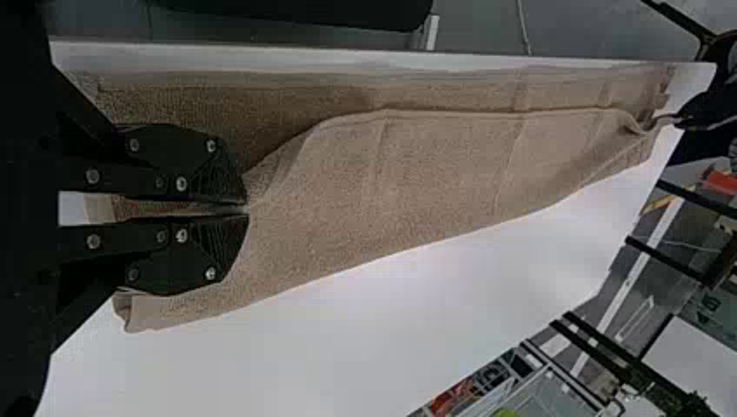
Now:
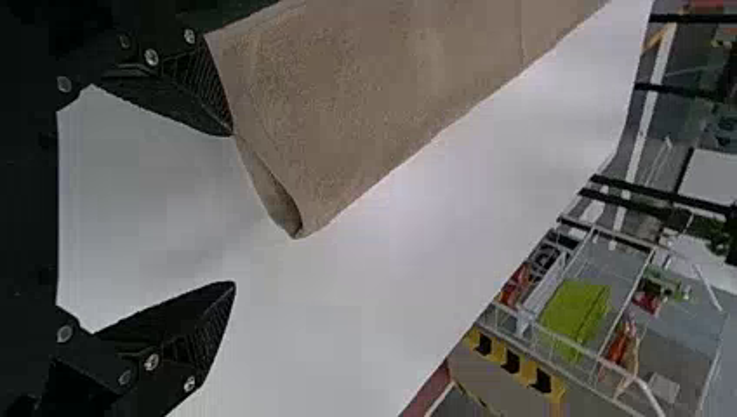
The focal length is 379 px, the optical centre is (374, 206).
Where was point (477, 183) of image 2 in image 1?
[414, 296]
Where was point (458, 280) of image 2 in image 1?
[361, 392]
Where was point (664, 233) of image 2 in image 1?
[623, 389]
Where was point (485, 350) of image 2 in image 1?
out of view
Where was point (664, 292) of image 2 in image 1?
out of view
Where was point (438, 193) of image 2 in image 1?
[362, 295]
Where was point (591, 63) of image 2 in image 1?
[583, 212]
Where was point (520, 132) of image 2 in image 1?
[483, 258]
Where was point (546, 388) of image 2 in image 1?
out of view
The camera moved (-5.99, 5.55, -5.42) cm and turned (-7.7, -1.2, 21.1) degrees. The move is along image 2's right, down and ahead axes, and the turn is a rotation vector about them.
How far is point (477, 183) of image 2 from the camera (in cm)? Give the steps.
Same point in image 1: (414, 296)
Lens distortion: small
With the camera's turn undone = (414, 296) rotated by (7.7, 1.2, -21.1) degrees = (441, 224)
Parallax in y = 224 − 183 = 41 px
Pixels from centre = 224 − 206 = 18 px
Depth = (focal length × move down − pixels from centre × move ahead) / parallax = (379 × 5.55 − 18 × (-5.42)) / 41 = (2103.45 − (-97.56)) / 41 = 2201.01 / 41 = 53.7 cm
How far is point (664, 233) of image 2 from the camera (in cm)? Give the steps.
Same point in image 1: (623, 389)
Lens distortion: small
With the camera's turn undone = (623, 389) rotated by (7.7, 1.2, -21.1) degrees = (664, 234)
Parallax in y = 234 − 233 = 1 px, too small to triangulate
Estimated depth ≈ 913.4 cm
